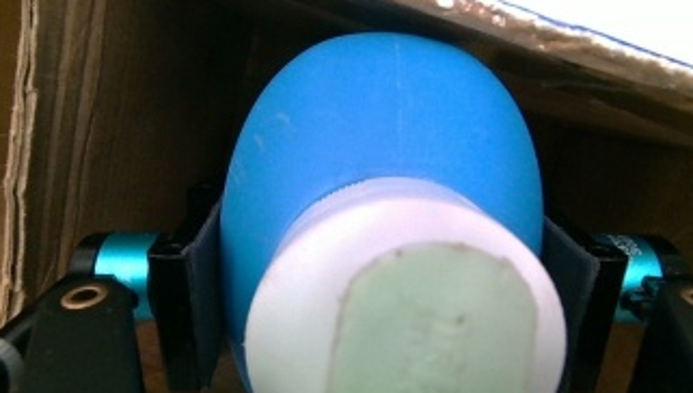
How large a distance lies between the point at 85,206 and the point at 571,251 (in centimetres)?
9.8

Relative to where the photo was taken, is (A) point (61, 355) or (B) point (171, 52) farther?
(B) point (171, 52)

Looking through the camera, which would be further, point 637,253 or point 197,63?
point 197,63

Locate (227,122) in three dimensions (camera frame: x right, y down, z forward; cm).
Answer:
(-5.7, -3.6, 22.3)

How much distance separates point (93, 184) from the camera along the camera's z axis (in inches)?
4.12

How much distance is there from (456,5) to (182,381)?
7.5 centimetres

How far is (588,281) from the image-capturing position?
0.079 m

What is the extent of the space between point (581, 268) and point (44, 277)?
89mm

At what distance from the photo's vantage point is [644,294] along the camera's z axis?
8.2cm

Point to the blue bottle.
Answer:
[385,167]

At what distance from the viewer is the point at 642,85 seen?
7.3cm

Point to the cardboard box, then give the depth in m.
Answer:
[115,78], 0.103 m

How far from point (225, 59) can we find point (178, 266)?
136mm

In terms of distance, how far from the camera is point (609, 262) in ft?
0.253

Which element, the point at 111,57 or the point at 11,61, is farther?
the point at 11,61

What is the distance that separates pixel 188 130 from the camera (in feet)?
0.546

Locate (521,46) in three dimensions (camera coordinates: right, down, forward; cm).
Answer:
(2.6, -2.3, 7.2)

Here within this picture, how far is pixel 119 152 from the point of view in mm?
115

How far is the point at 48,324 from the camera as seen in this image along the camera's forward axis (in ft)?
0.198
